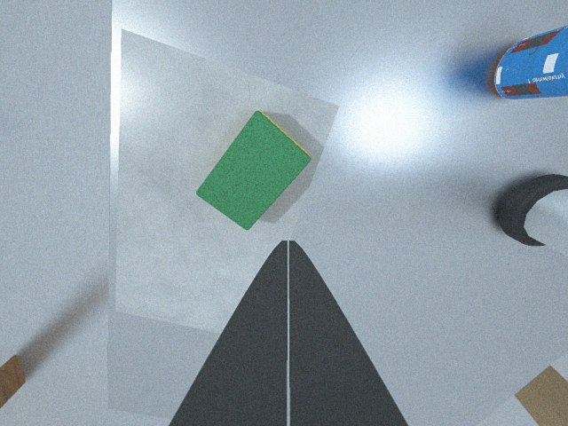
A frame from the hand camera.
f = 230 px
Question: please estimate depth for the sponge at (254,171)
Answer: Roughly 23.7 centimetres

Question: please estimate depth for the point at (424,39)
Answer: Roughly 22.0 centimetres

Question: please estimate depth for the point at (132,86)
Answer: Roughly 23.6 centimetres

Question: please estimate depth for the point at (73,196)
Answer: Roughly 120.5 centimetres

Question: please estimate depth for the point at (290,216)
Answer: Roughly 29.5 centimetres

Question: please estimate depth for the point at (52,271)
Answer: Roughly 140.0 centimetres

